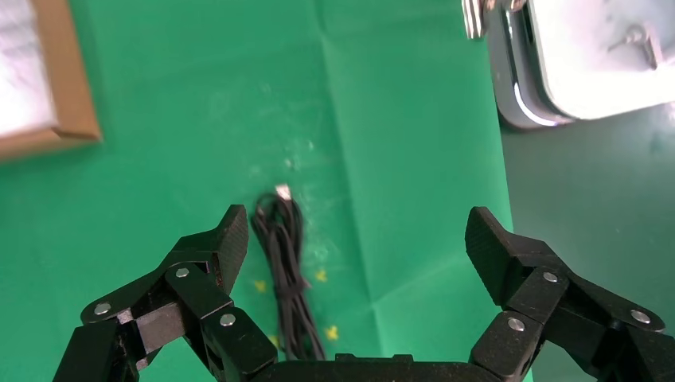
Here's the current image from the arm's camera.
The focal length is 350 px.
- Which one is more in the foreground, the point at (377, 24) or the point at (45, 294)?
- The point at (377, 24) is closest.
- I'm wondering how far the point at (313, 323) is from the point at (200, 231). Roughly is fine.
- roughly 0.14 meters
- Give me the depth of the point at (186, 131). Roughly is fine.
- Looks like 0.32 meters.
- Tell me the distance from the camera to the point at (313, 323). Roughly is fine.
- Depth: 0.33 meters.
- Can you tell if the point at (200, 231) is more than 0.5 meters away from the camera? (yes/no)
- no
